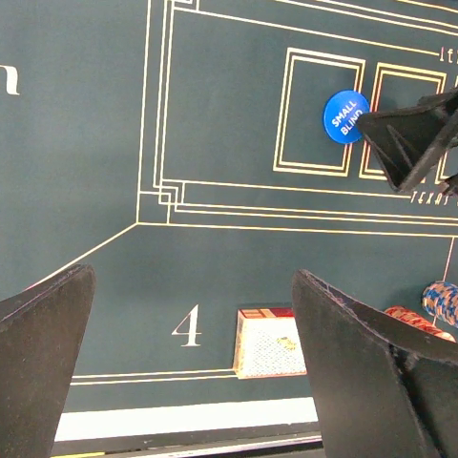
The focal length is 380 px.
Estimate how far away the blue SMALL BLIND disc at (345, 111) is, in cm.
34.3
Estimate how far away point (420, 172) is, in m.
0.266
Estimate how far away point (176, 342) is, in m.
0.367
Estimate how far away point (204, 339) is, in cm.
37.3
